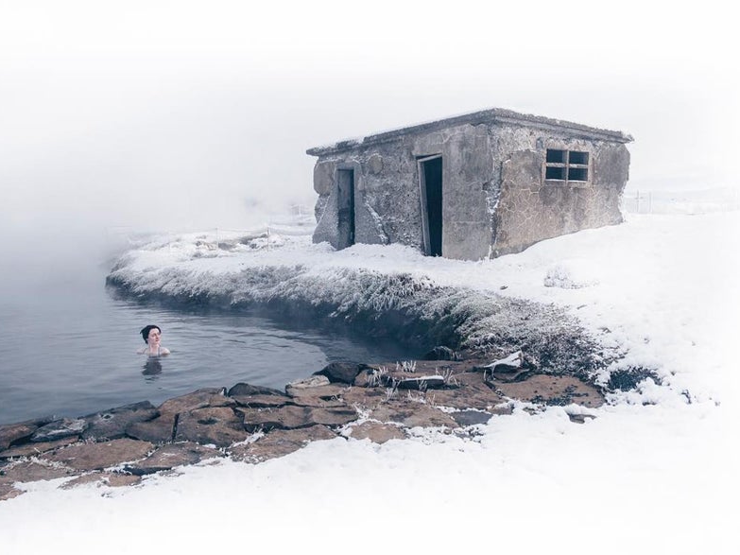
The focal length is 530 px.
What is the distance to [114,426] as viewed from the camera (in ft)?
16.1

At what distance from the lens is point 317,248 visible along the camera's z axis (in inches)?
616

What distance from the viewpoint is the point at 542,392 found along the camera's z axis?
222 inches

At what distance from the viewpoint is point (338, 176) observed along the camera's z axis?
15.1 metres

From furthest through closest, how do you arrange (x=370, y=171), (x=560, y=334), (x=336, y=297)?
(x=370, y=171), (x=336, y=297), (x=560, y=334)

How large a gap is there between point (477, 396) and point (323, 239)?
427 inches

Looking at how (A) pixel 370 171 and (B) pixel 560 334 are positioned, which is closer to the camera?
(B) pixel 560 334

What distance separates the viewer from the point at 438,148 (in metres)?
12.1

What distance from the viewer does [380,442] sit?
440 centimetres

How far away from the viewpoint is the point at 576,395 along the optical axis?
552 centimetres

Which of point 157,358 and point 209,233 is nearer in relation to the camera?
point 157,358

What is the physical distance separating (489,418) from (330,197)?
37.2 feet

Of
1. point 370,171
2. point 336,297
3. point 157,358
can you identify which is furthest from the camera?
point 370,171

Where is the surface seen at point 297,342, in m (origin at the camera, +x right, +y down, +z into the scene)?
(-1.38, 1.24, 9.95)

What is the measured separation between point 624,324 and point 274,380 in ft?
15.6

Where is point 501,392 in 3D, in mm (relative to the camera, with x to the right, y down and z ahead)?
(1421, 1249, 5760)

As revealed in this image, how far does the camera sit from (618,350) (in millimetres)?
6119

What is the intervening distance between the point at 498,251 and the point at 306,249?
6.61m

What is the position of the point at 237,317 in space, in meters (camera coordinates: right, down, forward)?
(-3.15, 0.94, 12.44)

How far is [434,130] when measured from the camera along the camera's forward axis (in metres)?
12.1

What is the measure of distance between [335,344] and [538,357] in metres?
4.20

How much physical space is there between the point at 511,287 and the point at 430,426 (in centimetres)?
481

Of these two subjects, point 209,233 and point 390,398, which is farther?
point 209,233
